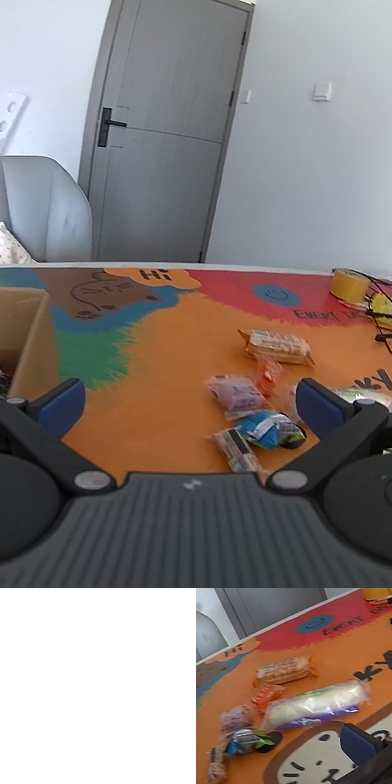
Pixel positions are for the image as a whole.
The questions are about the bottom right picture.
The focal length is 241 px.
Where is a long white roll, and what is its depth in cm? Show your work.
Location: (316, 703)
Edges: (309, 691), (317, 721)
Size in pixels = √((317 − 309)² + (721 − 691)²) = 31 px
True size ≈ 3.7 cm
Depth = focal length × true size ÷ size in pixels = 241 × 3.7 ÷ 31 = 28.8 cm
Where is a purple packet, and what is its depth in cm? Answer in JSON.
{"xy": [234, 719], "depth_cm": 30.8}
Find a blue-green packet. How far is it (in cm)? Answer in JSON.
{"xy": [247, 739], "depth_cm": 27.0}
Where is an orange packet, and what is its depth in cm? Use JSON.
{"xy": [267, 694], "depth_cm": 34.2}
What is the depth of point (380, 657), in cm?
32.8
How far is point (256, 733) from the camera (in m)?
0.277
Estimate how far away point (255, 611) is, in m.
2.051
